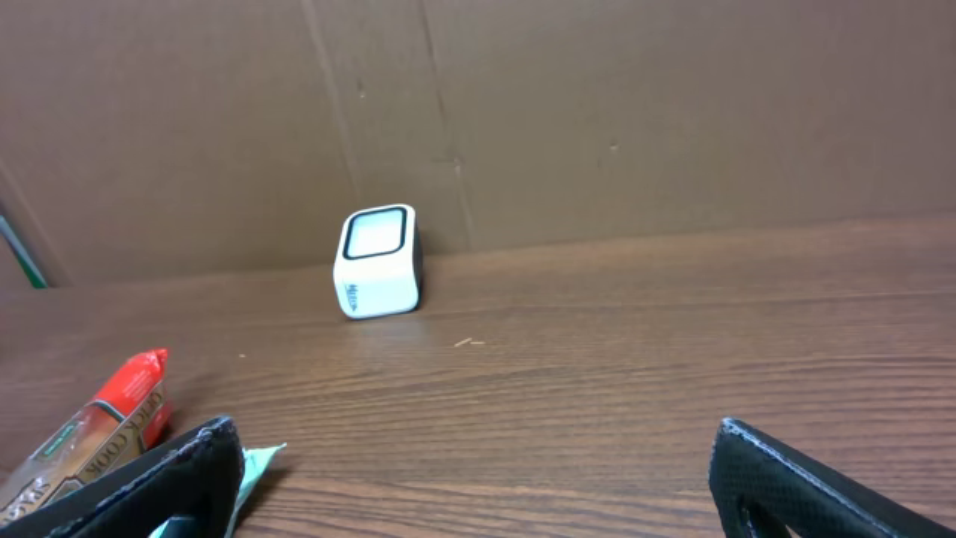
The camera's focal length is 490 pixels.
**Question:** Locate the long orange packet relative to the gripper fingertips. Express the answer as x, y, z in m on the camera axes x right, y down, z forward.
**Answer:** (-0.268, 0.088, 0.261)

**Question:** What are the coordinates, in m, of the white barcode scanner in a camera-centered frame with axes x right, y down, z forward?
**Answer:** (-0.103, 0.005, 0.518)

